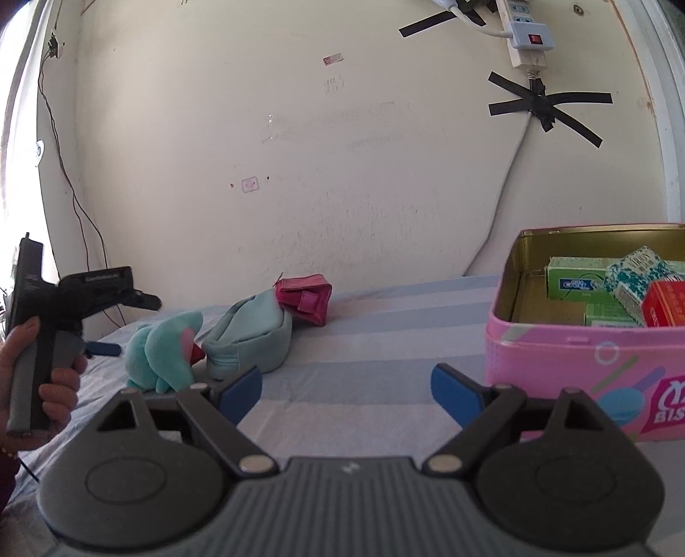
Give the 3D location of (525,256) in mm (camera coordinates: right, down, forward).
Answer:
(226, -47, 367)

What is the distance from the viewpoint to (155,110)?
1.584 feet

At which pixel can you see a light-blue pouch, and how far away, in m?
[251,338], 0.283 m

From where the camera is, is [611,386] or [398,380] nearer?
[611,386]

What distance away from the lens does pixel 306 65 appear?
1.333 ft

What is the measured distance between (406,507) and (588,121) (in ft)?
1.803

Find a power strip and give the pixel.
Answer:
(526,38)

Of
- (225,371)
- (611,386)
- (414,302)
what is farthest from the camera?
(414,302)

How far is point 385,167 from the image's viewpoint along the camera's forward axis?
444 mm

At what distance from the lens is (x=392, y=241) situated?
48.0 cm

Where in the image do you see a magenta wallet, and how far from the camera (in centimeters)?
(306, 300), 37.5 centimeters

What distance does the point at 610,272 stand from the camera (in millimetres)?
185

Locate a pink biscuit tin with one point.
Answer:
(556, 364)

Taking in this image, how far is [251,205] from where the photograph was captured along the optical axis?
51.4 centimetres

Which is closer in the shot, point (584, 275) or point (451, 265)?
point (584, 275)

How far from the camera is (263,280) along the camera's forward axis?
56.0 cm

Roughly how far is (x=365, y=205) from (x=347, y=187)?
0.040m

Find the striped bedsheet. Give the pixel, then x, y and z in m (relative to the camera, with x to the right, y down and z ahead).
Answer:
(385, 342), at (0.033, 0.048, 0.302)

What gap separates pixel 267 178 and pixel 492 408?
502 millimetres

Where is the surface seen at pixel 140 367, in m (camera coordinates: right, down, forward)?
(-0.221, 0.079, 0.272)

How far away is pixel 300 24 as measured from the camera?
0.377 meters

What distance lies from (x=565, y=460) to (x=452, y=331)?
0.811 ft
